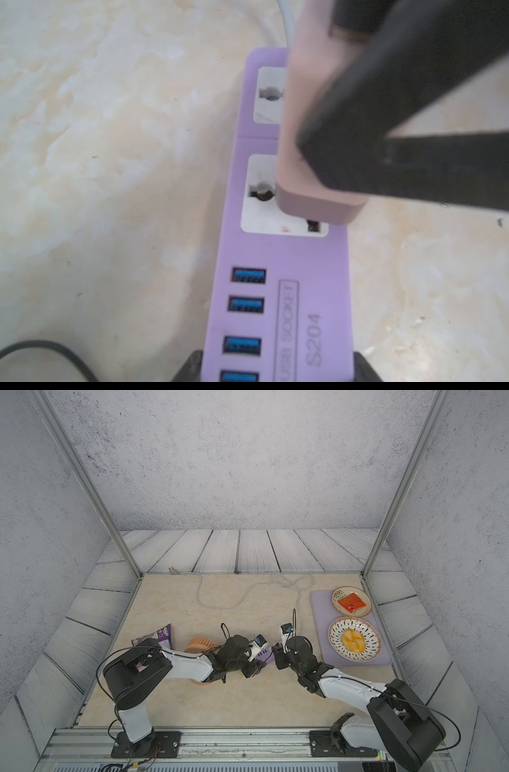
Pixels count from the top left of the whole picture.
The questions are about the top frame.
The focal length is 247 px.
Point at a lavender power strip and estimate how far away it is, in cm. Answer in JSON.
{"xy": [273, 320], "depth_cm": 7.6}
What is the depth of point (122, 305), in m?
0.107
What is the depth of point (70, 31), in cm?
16.8
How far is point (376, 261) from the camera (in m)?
0.117
